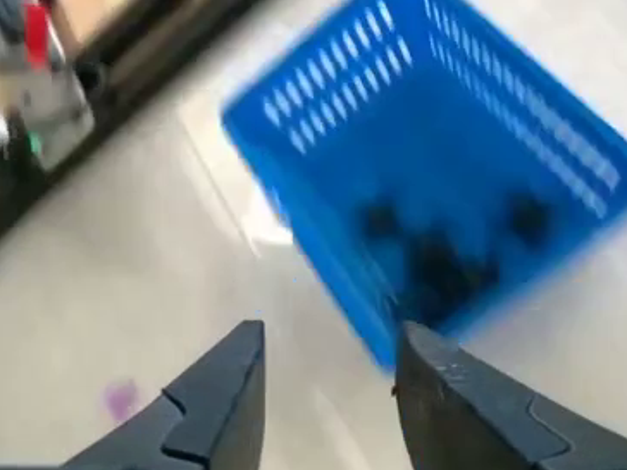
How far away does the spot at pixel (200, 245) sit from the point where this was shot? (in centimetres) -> around 32.5 centimetres
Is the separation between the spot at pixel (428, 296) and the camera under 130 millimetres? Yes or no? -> no
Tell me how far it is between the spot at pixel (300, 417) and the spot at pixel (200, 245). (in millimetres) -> around 116 millimetres
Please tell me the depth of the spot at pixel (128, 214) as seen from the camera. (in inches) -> around 14.0 inches
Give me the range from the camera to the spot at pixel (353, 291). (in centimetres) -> around 22.4 centimetres
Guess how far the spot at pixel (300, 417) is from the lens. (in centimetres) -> around 26.9 centimetres
